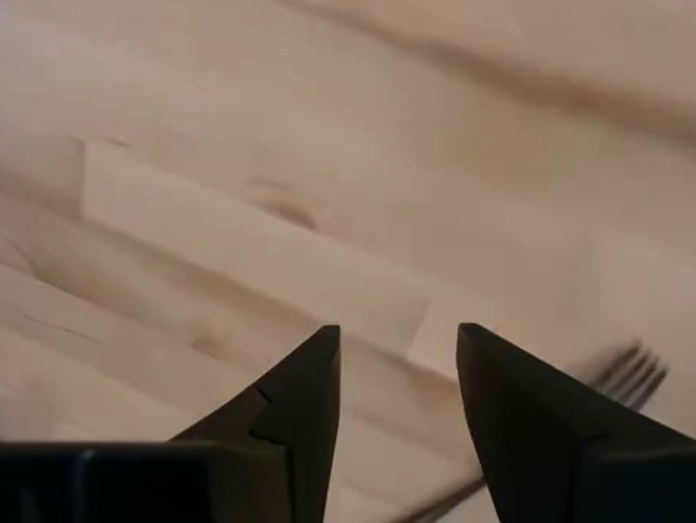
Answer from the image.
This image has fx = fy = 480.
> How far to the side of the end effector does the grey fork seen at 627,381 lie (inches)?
4.2 in to the right
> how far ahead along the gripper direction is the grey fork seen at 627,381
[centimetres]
8.0 cm
